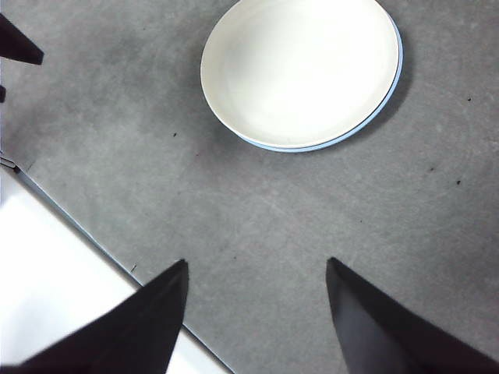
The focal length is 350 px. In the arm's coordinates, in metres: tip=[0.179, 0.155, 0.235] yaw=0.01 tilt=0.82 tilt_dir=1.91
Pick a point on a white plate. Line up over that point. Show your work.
White plate: pixel (301, 71)
Going straight down, the gripper lands at: (334, 308)
Error right in the image ≈ -0.014 m
Error up in the image ≈ 0.245 m
Image right, in the arm's axes = (cos(yaw), sin(yaw)) = (cos(0.01), sin(0.01)) = (1.000, 0.010)
Image up, in the arm's axes = (-sin(yaw), cos(yaw)) = (-0.010, 1.000)
Move = error right · image right + error up · image up = -0.014 · (1.000, 0.010) + 0.245 · (-0.010, 1.000) = (-0.016, 0.245) m
Target = tip + move = (0.179, 0.155) + (-0.016, 0.245) = (0.163, 0.400) m
Distance to move = √((-0.016)² + 0.245²) = 0.246 m
Lined up before moving (within 0.02 m)? 0.246 ≥ 0.02, so no
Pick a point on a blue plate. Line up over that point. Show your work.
Blue plate: pixel (390, 92)
Going straight down, the gripper lands at: (334, 308)
Error right in the image ≈ 0.070 m
Error up in the image ≈ 0.187 m
Image right, in the arm's axes = (cos(yaw), sin(yaw)) = (cos(0.01), sin(0.01)) = (1.000, 0.010)
Image up, in the arm's axes = (-sin(yaw), cos(yaw)) = (-0.010, 1.000)
Move = error right · image right + error up · image up = 0.070 · (1.000, 0.010) + 0.187 · (-0.010, 1.000) = (0.068, 0.188) m
Target = tip + move = (0.179, 0.155) + (0.068, 0.188) = (0.247, 0.343) m
Distance to move = √(0.068² + 0.188²) = 0.200 m
Lined up before moving (within 0.02 m)? 0.200 ≥ 0.02, so no
